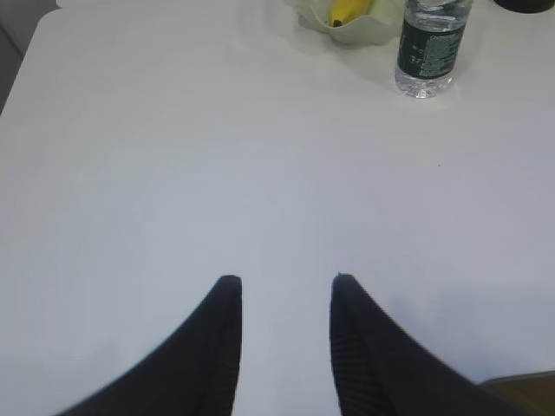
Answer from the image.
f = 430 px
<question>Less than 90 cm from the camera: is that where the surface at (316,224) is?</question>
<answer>yes</answer>
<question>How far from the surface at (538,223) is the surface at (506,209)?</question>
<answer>around 2.8 cm</answer>
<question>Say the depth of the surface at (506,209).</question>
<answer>around 38.4 cm</answer>
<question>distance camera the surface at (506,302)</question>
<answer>around 33.7 cm</answer>
